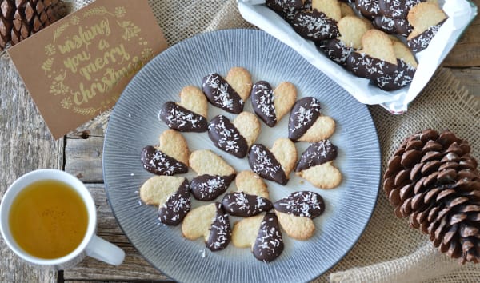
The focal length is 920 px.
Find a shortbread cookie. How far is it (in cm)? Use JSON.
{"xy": [299, 213], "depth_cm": 88.0}
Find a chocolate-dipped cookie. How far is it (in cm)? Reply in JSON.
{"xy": [167, 197], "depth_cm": 88.4}
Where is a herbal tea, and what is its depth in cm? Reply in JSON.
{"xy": [48, 219], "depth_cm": 86.6}
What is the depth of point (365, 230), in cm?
91.2
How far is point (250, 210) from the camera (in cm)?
88.2
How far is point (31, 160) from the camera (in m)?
0.942
